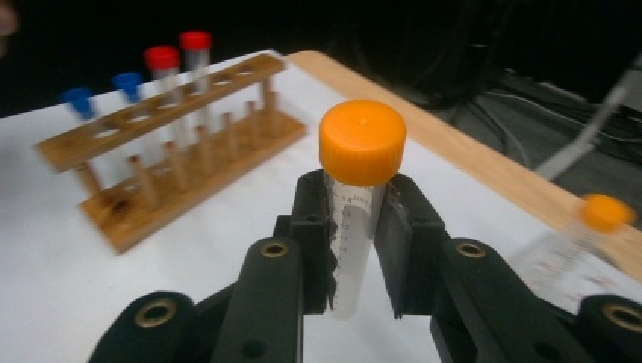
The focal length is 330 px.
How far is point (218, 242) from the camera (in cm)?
29.4
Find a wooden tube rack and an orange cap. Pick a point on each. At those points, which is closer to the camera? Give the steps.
Wooden tube rack: at (130, 207), depth ~ 29.8 cm
Orange cap: at (362, 129), depth ~ 6.4 cm
Compare the depths: 6.4 < 29.8
Closer to the camera: orange cap
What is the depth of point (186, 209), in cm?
31.4
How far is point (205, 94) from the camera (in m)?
0.312
